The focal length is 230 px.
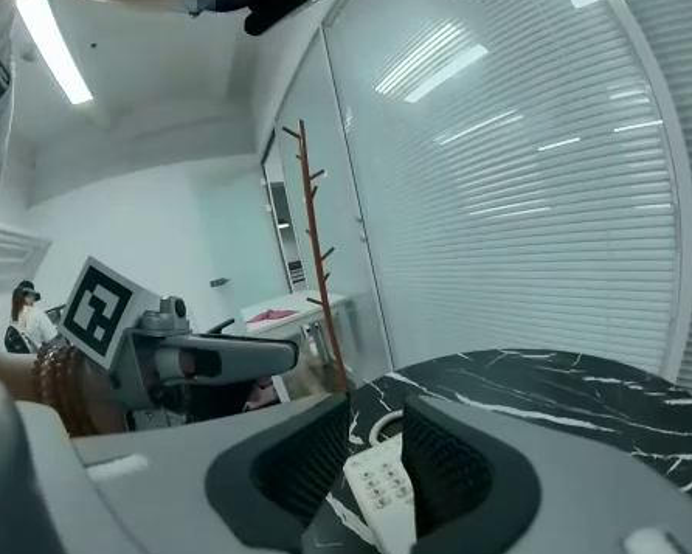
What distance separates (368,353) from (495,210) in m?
1.098

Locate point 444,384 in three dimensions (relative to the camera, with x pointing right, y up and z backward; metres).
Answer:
(0.223, -0.250, -0.478)

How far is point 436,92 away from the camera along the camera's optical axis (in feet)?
1.894

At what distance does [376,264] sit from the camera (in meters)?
1.085

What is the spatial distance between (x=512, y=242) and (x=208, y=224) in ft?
9.770

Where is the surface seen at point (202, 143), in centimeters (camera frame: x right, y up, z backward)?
(-180.4, 162.8, -251.2)

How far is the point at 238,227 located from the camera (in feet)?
8.985

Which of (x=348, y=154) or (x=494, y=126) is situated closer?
(x=494, y=126)

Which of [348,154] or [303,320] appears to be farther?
[303,320]

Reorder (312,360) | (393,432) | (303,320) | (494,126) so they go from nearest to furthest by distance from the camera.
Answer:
(393,432), (494,126), (303,320), (312,360)

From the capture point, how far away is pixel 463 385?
17.72 inches

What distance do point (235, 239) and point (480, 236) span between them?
2753 mm

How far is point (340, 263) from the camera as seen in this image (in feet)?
4.597

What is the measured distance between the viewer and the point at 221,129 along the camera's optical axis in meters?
2.591

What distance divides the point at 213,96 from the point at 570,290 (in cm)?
391.1

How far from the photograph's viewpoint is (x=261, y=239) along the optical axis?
112.14 inches

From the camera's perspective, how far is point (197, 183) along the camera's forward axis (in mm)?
2529

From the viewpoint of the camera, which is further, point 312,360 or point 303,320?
point 312,360

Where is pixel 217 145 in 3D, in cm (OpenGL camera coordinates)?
(-162.6, 162.6, -259.1)

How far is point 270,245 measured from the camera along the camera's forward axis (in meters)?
2.898

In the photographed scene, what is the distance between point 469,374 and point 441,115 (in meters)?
0.737

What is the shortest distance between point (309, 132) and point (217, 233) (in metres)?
1.837

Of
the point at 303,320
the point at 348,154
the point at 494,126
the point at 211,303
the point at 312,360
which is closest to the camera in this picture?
the point at 494,126
